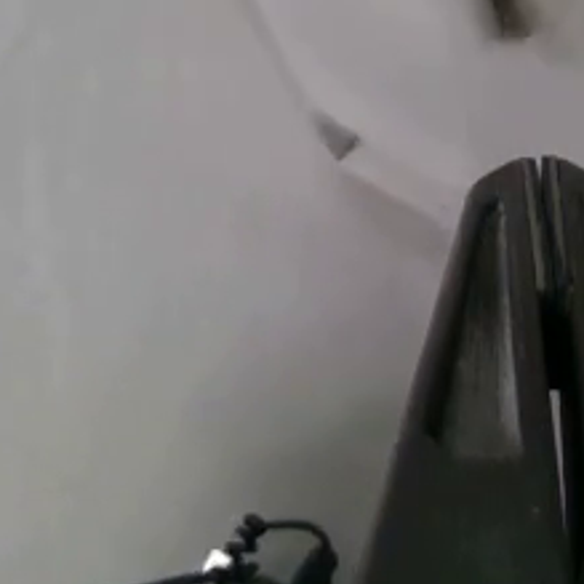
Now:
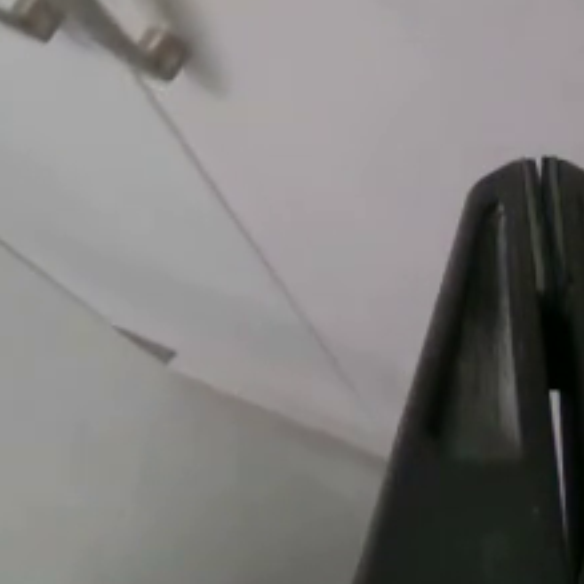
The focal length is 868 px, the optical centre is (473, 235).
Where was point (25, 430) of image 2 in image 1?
[213, 202]
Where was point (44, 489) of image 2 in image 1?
[226, 255]
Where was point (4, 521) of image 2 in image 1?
[189, 276]
